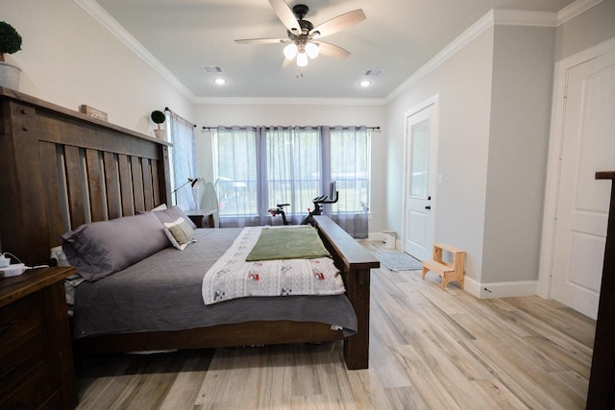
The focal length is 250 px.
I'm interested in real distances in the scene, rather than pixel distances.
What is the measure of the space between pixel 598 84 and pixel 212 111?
15.7ft

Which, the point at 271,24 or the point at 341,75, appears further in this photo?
the point at 341,75

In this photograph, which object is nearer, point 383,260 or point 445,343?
point 445,343

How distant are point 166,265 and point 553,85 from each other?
3.68 meters

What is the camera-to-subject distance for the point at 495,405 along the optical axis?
4.38ft

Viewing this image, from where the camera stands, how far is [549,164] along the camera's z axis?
2.42 meters

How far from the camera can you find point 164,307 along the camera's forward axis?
146cm

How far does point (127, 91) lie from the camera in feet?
8.40

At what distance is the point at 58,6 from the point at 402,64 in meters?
3.38

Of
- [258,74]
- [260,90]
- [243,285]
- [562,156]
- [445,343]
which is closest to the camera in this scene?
[243,285]

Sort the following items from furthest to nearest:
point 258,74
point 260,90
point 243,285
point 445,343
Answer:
1. point 260,90
2. point 258,74
3. point 445,343
4. point 243,285

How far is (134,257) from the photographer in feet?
5.76

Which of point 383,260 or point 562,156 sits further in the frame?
point 383,260

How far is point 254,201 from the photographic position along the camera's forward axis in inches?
180

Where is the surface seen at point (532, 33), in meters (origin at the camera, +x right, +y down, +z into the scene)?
(2.10, -1.60, 2.31)

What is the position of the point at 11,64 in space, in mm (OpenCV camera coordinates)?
(-1632, -772, 1369)

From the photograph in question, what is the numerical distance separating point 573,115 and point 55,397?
414cm

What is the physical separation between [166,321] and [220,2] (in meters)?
2.43

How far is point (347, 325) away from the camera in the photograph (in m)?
1.49

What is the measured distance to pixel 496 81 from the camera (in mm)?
2344

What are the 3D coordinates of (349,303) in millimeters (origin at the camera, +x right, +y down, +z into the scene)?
(256, 606, 1522)

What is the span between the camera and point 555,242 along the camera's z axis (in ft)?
7.88

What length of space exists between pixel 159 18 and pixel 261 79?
59.5 inches
